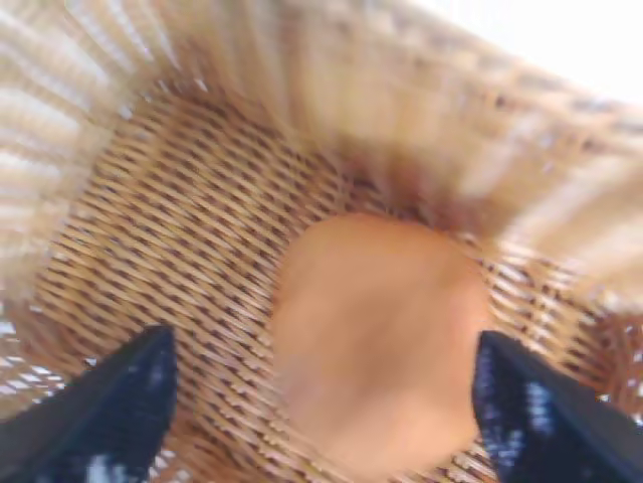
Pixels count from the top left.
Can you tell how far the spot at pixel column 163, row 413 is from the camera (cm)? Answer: It's 12.2 centimeters away.
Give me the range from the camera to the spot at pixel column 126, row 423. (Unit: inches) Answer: About 3.9 inches from the camera.
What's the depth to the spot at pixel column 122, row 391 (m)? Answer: Approximately 0.097 meters.
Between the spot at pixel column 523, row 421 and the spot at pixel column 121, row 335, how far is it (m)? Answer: About 0.194 meters apart.
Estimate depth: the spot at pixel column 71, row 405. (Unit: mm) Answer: Roughly 83 millimeters.
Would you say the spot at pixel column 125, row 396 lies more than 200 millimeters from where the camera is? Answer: No.
